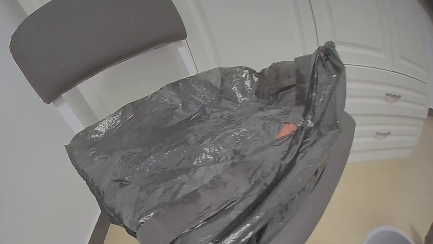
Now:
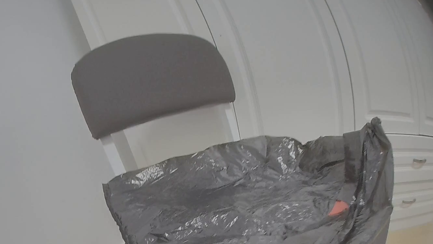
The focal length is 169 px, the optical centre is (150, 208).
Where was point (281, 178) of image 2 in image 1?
[237, 107]
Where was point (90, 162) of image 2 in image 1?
[51, 129]
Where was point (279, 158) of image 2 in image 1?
[233, 88]
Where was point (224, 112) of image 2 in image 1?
[177, 50]
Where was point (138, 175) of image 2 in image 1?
[97, 129]
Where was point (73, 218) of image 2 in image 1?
[48, 189]
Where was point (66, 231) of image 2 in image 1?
[45, 203]
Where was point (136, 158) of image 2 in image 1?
[97, 113]
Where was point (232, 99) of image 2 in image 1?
[183, 36]
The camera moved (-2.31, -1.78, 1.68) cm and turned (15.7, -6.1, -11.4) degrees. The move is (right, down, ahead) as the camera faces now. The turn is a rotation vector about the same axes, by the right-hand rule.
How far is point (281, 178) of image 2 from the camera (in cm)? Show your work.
In image 1: (237, 107)
Lens distortion: too large to triangulate
Depth by eye ≈ 25.1 cm
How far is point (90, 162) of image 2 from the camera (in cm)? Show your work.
In image 1: (51, 129)
Lens distortion: too large to triangulate
Depth by eye ≈ 73.2 cm
